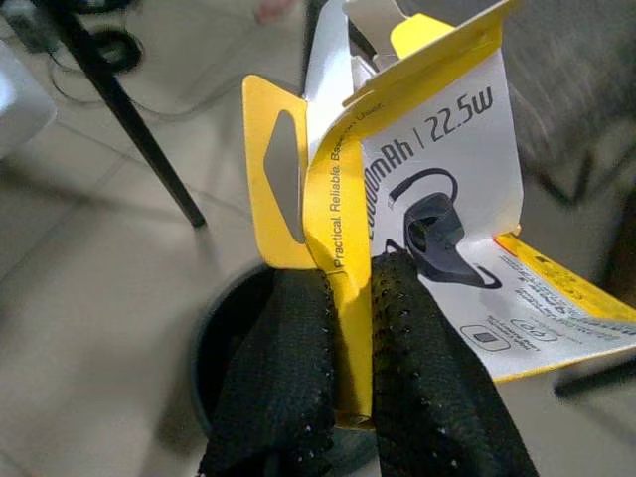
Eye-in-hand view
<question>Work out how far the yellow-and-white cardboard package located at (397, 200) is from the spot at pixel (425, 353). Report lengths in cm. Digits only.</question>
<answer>8.2</answer>
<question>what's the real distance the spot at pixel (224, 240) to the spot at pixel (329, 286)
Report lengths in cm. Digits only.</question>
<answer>71.7</answer>
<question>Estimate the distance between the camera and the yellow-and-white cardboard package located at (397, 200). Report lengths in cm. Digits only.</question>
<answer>14.0</answer>
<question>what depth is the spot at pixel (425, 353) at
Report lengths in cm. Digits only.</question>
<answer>6.4</answer>
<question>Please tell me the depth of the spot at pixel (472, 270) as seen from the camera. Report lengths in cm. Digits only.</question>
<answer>16.2</answer>
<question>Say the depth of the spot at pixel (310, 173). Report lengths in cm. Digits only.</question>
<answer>9.9</answer>
